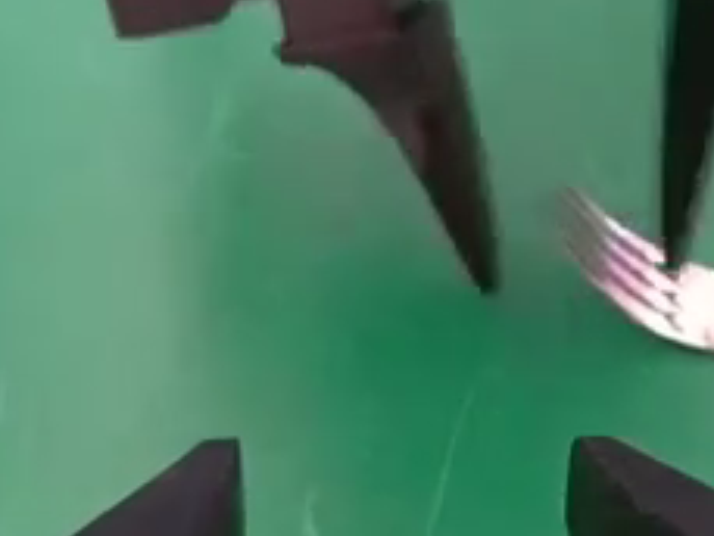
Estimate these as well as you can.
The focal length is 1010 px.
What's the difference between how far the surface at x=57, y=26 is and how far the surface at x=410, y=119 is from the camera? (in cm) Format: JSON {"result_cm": 10.1}
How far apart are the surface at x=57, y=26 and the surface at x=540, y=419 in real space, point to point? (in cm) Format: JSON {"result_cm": 20.5}
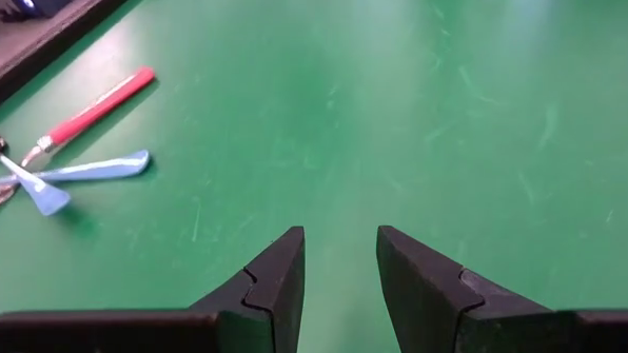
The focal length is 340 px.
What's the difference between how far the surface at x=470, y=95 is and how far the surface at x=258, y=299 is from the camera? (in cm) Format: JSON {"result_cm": 16.8}
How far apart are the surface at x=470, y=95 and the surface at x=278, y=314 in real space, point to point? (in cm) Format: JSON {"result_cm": 21.5}
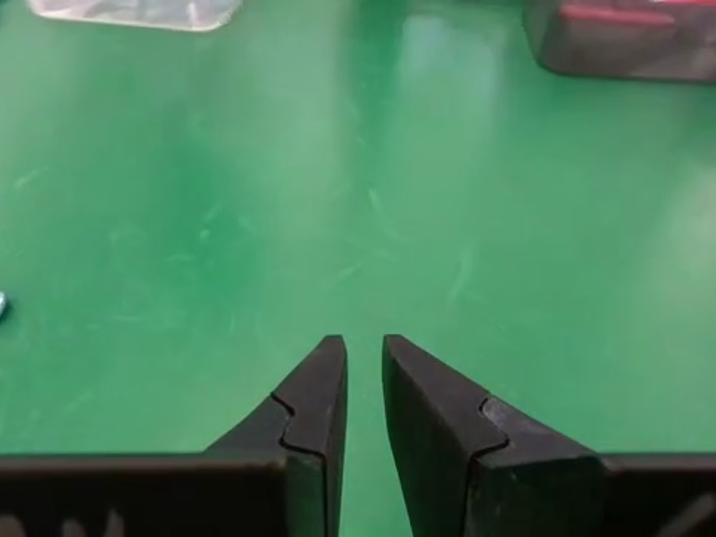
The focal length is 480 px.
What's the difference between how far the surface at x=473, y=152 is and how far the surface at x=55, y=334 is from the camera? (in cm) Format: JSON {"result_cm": 10.3}
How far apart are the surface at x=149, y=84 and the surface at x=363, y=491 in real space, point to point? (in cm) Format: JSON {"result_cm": 31.7}
